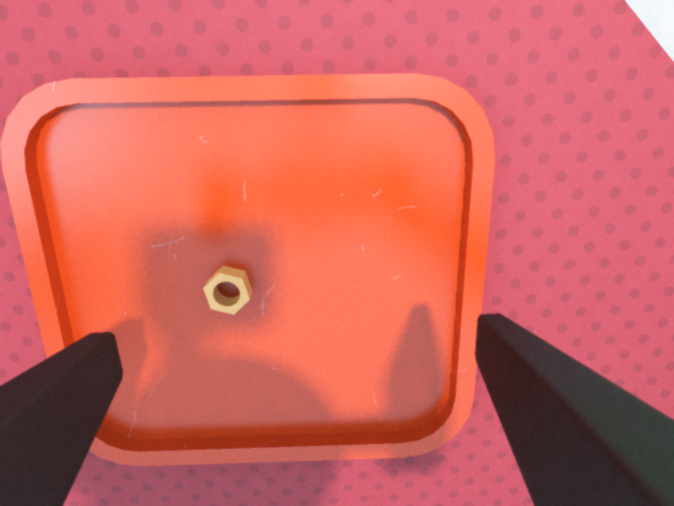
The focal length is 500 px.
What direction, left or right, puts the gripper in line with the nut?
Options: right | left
left
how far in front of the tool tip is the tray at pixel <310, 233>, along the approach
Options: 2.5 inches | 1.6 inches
2.5 inches
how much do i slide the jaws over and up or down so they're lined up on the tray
0.1 inches to the right, 0.5 inches up
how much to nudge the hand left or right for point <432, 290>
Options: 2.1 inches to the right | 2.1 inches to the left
2.1 inches to the right
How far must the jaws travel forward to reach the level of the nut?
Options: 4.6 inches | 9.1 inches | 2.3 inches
2.3 inches
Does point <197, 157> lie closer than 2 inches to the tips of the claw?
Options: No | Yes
No
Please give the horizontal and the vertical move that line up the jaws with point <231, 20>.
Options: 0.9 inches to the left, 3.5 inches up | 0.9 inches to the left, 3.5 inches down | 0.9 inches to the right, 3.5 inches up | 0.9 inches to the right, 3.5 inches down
0.9 inches to the left, 3.5 inches up
